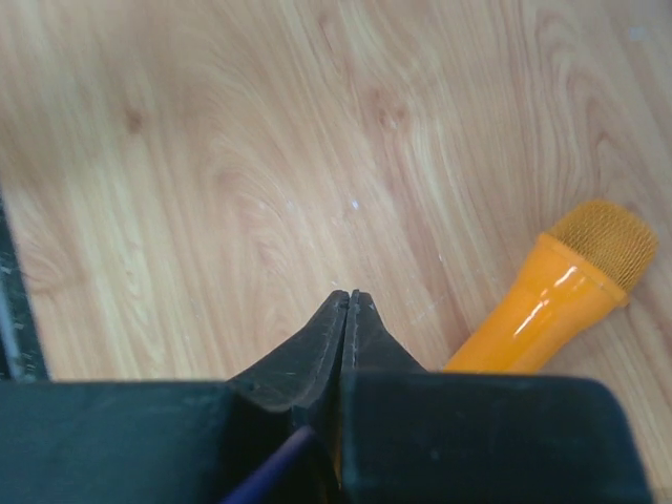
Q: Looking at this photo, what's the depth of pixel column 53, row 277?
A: About 319 millimetres.
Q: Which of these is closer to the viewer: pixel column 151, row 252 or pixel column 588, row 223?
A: Pixel column 588, row 223.
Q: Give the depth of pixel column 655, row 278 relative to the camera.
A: About 221 millimetres.
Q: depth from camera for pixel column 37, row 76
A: About 329 millimetres.
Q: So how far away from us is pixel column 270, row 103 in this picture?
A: About 281 millimetres.
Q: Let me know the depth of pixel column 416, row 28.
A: About 258 millimetres.
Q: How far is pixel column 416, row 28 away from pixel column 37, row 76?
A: About 267 millimetres.
